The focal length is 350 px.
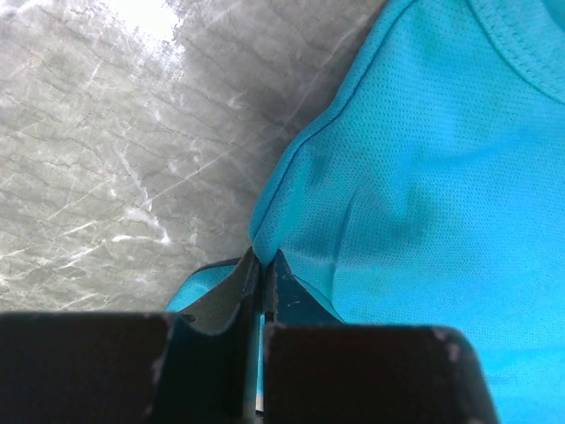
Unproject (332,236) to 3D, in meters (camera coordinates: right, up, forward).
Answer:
(0.021, -0.009, 0.144)

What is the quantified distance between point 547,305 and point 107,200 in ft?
0.700

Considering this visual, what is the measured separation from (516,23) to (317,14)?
5.9cm

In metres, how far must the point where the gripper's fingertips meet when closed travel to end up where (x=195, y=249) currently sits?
0.032

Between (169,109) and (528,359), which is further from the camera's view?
(528,359)

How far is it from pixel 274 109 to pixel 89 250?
103 mm

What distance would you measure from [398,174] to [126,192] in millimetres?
103

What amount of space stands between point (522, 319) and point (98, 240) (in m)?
0.211

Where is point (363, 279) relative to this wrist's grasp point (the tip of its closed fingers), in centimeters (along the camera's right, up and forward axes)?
(4.3, -1.2, 0.8)

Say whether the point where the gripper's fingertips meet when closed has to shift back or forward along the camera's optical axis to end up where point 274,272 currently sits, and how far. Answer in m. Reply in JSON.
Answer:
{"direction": "back", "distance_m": 0.037}

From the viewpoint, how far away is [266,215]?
131mm

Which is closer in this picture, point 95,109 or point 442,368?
point 442,368

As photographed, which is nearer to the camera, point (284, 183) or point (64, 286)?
point (284, 183)

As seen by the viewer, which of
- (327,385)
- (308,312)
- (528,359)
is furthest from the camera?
(528,359)

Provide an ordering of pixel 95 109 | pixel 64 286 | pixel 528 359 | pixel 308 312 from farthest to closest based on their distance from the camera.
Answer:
pixel 528 359, pixel 64 286, pixel 95 109, pixel 308 312

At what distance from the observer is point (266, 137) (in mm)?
121

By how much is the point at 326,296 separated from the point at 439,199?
0.067m

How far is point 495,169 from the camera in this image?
0.427 feet

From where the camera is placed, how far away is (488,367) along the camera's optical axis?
0.200 metres

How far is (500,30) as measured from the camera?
0.101 m

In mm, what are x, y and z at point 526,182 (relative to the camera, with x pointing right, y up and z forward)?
(96, 13, 134)

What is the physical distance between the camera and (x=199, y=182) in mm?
131

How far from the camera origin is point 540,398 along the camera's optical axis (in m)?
0.217

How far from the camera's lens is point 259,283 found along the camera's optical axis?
107mm

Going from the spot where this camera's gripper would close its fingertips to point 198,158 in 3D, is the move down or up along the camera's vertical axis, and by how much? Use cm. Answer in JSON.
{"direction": "up", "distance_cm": 3.8}

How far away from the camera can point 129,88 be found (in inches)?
4.21

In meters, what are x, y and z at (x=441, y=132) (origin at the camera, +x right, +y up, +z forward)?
(0.056, 0.028, 0.120)
